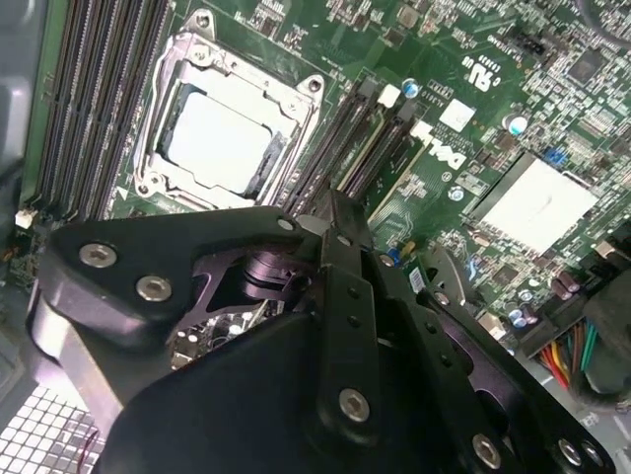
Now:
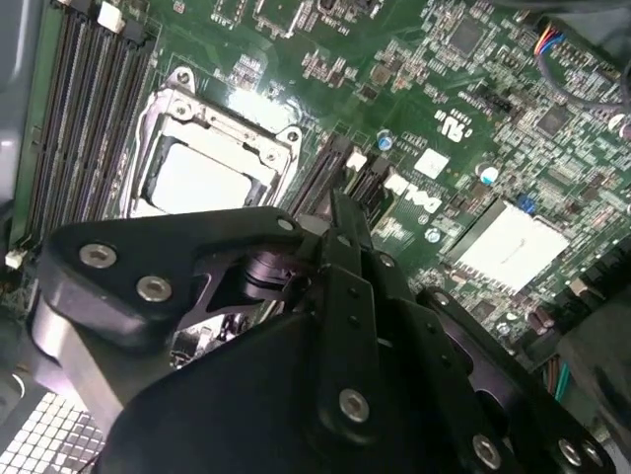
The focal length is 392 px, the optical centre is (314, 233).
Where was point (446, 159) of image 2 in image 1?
[472, 111]
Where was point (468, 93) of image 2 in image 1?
[498, 37]
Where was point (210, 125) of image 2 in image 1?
[230, 72]
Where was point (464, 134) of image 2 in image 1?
[492, 83]
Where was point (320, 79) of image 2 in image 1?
[345, 22]
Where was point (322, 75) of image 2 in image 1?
[347, 18]
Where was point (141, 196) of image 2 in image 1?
[156, 150]
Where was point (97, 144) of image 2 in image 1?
[111, 95]
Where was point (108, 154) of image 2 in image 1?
[123, 106]
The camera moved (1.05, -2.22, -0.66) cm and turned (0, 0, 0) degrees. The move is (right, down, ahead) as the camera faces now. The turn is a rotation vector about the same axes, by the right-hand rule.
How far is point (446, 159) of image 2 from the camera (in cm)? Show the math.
In image 1: (472, 111)
Lens distortion: small
With the camera's turn undone = (472, 111) rotated by (0, 0, 0) degrees = (472, 111)
Disparity in y = 111 - 159 = -48 px
Pixels from centre = 111 - 233 = -122 px
Depth = (focal length * move down - pixels from centre * move ahead) / disparity = (392 * (-2.22) - (-122) * (-0.66)) / (-48) = (-870.24 - 80.52) / (-48) = -950.76 / (-48) = 19.8 cm
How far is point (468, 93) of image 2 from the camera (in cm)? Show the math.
In image 1: (498, 37)
Lens distortion: small
With the camera's turn undone = (498, 37) rotated by (0, 0, 0) degrees = (498, 37)
Disparity in y = 37 - 93 = -56 px
Pixels from centre = 37 - 233 = -196 px
Depth = (focal length * move down - pixels from centre * move ahead) / disparity = (392 * (-2.22) - (-196) * (-0.66)) / (-56) = (-870.24 - 129.36) / (-56) = -999.6 / (-56) = 17.9 cm
